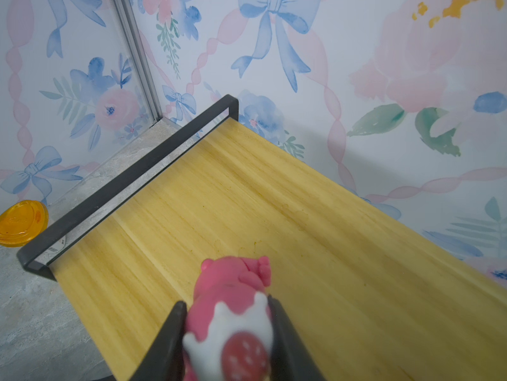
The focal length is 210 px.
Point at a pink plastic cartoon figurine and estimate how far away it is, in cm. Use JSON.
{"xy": [228, 339], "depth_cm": 6.5}
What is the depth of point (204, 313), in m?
0.072
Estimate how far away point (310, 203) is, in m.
0.174
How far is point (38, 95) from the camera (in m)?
0.491
